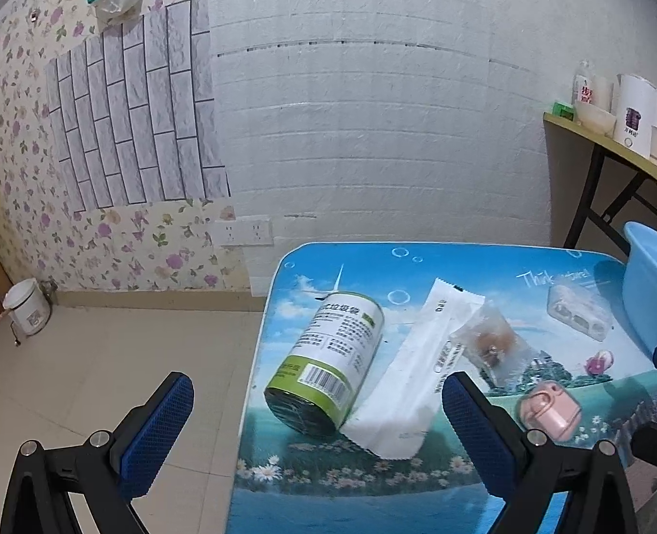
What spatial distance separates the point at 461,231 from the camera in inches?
33.26

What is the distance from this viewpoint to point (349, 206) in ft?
2.670

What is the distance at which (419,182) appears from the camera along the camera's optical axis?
0.765 metres

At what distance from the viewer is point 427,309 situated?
0.811 ft

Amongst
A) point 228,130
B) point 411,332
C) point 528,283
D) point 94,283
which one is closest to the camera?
point 411,332

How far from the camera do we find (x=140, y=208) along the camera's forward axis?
0.811 metres

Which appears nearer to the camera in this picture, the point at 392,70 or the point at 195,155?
the point at 392,70

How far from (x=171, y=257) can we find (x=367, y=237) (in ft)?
2.176

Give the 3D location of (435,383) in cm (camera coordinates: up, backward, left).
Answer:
(-7.7, -18.0, -7.3)

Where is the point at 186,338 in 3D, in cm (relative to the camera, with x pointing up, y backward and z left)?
(-25.1, -95.6, 50.8)

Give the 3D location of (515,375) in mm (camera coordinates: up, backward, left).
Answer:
(-81, -187, -147)

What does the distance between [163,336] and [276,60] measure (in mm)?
972

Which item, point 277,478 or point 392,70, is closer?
point 277,478

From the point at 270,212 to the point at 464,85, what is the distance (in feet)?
2.105

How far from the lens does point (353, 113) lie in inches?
26.11

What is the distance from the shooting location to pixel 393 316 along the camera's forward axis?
25.4 centimetres

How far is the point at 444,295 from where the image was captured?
0.861 feet

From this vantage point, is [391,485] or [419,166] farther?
[419,166]

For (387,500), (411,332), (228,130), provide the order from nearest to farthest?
(387,500)
(411,332)
(228,130)

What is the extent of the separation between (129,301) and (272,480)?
1203mm

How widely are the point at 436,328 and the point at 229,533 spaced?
0.205 metres

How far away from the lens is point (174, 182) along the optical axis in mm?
768

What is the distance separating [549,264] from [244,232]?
785 millimetres
